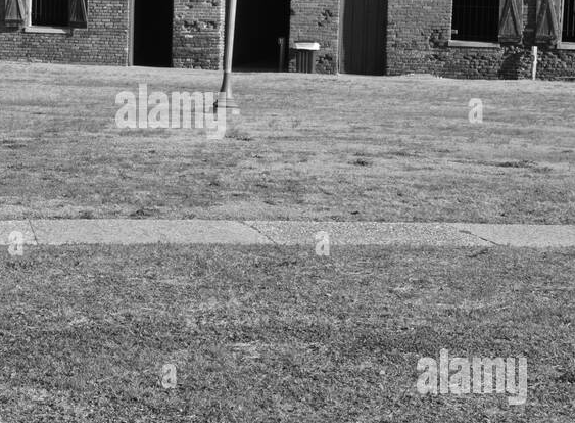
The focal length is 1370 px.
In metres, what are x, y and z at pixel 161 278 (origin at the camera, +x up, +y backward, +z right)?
(-0.40, -8.19, -0.75)

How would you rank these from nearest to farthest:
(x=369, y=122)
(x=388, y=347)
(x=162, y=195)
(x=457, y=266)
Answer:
(x=388, y=347)
(x=457, y=266)
(x=162, y=195)
(x=369, y=122)

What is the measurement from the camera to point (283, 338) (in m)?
6.88

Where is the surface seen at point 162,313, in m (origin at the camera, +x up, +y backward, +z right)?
(-0.54, -7.29, -0.66)

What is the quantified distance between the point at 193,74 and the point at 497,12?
25.4 feet

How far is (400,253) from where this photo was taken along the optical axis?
30.6 feet

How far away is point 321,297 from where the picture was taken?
785 centimetres

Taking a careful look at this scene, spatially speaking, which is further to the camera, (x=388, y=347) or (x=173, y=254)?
(x=173, y=254)

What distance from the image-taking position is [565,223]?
1094 cm

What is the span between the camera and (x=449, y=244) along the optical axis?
971cm

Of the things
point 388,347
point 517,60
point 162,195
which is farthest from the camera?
point 517,60

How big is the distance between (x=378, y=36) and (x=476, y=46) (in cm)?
237

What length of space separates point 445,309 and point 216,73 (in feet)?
79.6

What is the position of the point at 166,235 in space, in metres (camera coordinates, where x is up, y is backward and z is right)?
(-0.17, -9.69, -0.85)

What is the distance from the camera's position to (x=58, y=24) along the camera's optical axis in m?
33.9

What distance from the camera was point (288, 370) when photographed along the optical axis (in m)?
6.31

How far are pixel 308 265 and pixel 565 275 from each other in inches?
62.6

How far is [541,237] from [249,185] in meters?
3.25

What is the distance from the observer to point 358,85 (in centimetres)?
2766

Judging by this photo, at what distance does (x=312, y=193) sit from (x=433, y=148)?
430 cm

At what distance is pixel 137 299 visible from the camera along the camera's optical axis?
7.58 m

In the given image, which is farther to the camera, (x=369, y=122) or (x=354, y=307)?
(x=369, y=122)

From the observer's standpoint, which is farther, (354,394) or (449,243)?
(449,243)
